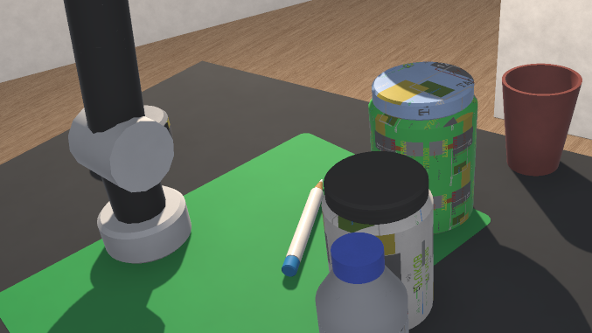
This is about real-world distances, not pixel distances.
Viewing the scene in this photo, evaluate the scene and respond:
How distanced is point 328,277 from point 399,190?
0.255 feet

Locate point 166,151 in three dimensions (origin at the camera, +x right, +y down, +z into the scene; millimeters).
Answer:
(-110, -13, 533)

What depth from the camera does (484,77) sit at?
9.326 feet

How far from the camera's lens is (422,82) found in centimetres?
51.0

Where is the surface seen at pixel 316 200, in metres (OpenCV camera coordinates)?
(0.019, 0.032, 0.591)

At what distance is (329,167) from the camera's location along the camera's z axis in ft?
2.16

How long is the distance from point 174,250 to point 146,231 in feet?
0.11

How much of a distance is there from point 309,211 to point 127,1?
0.780ft

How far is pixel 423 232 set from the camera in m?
0.42

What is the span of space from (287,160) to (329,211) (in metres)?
0.26

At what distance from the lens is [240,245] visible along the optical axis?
22.29 inches

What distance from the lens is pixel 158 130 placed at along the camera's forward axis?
52.0 cm

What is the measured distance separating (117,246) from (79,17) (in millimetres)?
198

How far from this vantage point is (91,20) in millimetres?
467

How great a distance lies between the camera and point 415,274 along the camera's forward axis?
42.9 centimetres

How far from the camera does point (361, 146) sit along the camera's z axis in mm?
687

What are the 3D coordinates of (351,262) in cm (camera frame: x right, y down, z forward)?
(3.0, 5.3, 34.8)

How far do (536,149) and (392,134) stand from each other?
167 millimetres
